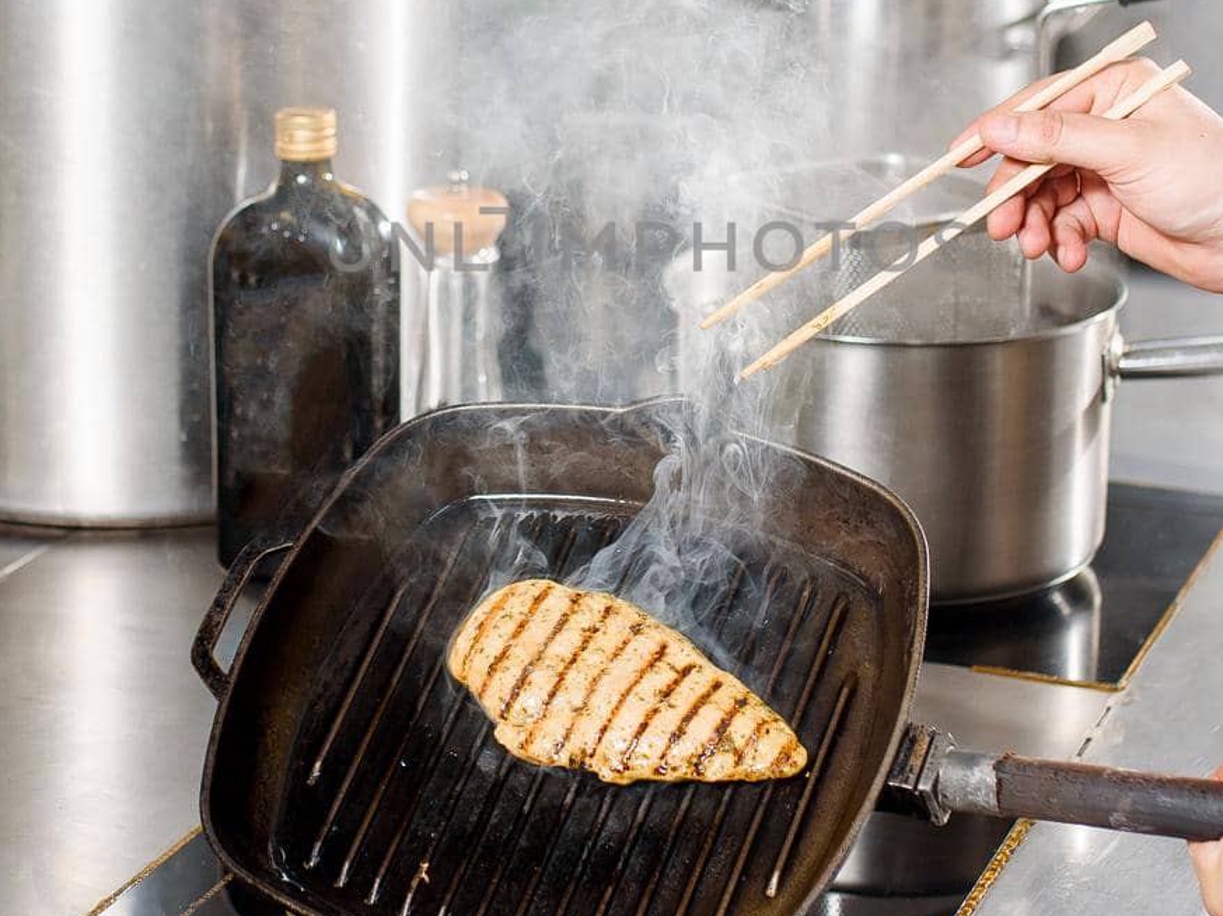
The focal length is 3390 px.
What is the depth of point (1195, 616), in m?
1.580
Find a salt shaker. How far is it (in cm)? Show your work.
Pixel: (451, 296)
Opposite edges: (443, 408), (461, 171)
Span in pixels = √((461 - 443)² + (408 - 171)²) = 238 px
Physical span ≈ 11.8 cm
Distance = focal length × physical span / span in pixels = 3390 × 11.8 / 238 = 168.1 cm
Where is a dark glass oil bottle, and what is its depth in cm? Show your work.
Pixel: (299, 336)
Opposite edges: (272, 538), (321, 108)
Span in pixels = √((321 - 272)² + (538 - 108)²) = 433 px
Physical span ≈ 20.3 cm
Distance = focal length × physical span / span in pixels = 3390 × 20.3 / 433 = 158.9 cm
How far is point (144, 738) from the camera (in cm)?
144.7
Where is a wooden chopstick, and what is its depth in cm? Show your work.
Pixel: (956, 227)
Opposite edges: (740, 374), (1184, 66)
Span in pixels = √((1184 - 740)² + (374 - 66)²) = 540 px
Physical span ≈ 23.4 cm
Distance = focal length × physical span / span in pixels = 3390 × 23.4 / 540 = 146.9 cm
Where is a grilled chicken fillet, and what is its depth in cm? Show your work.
Pixel: (611, 694)
Opposite edges: (458, 630), (803, 765)
Span in pixels = √((803 - 458)² + (765 - 630)²) = 370 px
Physical span ≈ 14.6 cm
Distance = focal length × physical span / span in pixels = 3390 × 14.6 / 370 = 133.8 cm
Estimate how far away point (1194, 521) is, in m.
1.697
